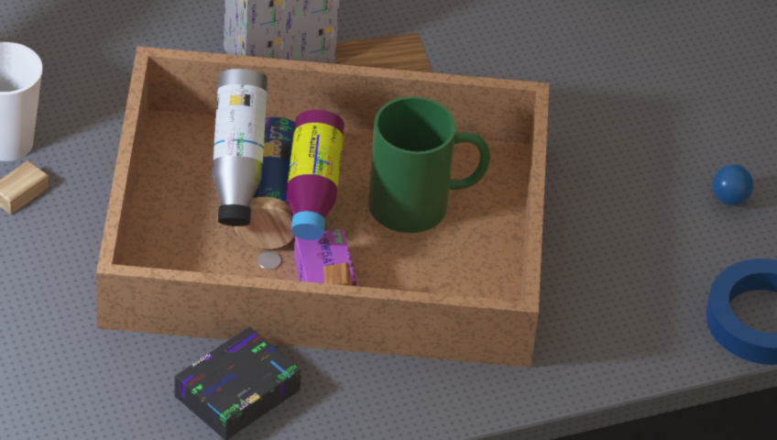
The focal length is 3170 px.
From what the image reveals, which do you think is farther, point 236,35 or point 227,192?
point 236,35

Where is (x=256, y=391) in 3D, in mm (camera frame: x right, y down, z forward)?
(-118, 153, 2830)

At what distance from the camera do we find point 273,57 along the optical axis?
312.6 centimetres

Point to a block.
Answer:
(22,186)

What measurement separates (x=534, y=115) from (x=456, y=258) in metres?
0.161

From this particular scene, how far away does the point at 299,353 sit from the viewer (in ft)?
9.526

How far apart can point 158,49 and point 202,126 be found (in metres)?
0.091

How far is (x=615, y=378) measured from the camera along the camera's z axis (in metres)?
2.905

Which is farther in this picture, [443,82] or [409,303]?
[443,82]

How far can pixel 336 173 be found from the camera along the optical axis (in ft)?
9.666

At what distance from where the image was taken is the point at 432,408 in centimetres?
286.7

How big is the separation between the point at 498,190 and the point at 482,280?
0.121 meters

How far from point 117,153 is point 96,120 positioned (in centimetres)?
5.0

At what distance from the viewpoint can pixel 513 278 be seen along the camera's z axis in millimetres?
2980

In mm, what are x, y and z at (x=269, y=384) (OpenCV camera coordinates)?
(-106, 147, 2837)

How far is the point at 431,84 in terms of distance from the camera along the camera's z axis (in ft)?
10.029

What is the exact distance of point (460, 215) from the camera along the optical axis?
119.37 inches

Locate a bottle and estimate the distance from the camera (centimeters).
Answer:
(314, 170), 293.1 centimeters
